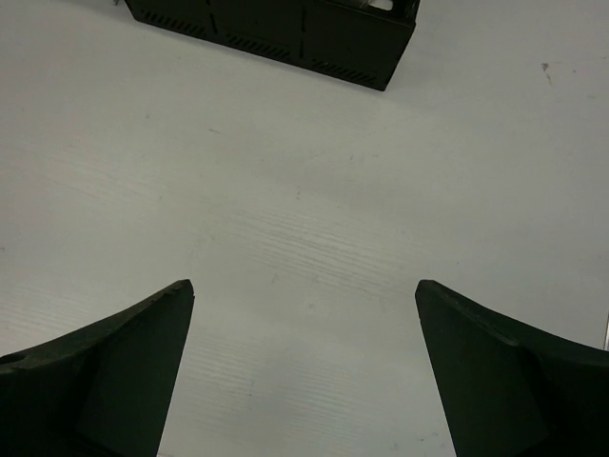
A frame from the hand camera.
Q: please estimate depth for the spot at (224, 200)
In centimetres, please. Reply in plain English.
A: That's 33.1 centimetres.
Q: Of the spot at (63, 288) and the spot at (514, 143), which lies nearer to the camera? Reply in plain English.
A: It's the spot at (63, 288).
Q: Any idea how far the spot at (437, 85) is from the spot at (254, 36)? In centimetres, please. Reply in plain English.
A: Somewhere around 17.9 centimetres.
Q: Give the depth of the spot at (254, 36) relative to the camera. In centimetres, please. Reply in plain English.
A: It's roughly 32.6 centimetres from the lens.
Q: Where along the depth axis is the spot at (437, 85), counting from the camera? In centimetres, please. Reply in plain English.
A: The spot at (437, 85) sits about 36.3 centimetres away.
Q: How far into the scene is the spot at (66, 268), counting from the camera? In centimetres, please. Reply in plain English.
A: About 31.1 centimetres.
Q: At what distance from the camera does the spot at (381, 367) appear? In centimetres, please. Reply in plain English.
A: 31.7 centimetres, roughly.
Q: Straight-line distance, the spot at (66, 268) to the spot at (224, 200)? In centimetres, please. Reply in plain English.
A: Around 14.3 centimetres.
